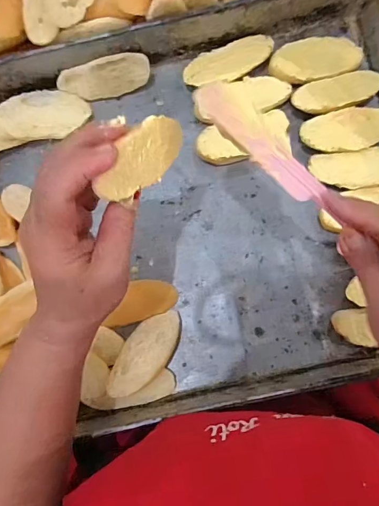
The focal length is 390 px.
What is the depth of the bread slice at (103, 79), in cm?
41.0
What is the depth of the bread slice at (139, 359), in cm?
38.0
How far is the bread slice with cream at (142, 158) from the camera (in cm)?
24.7
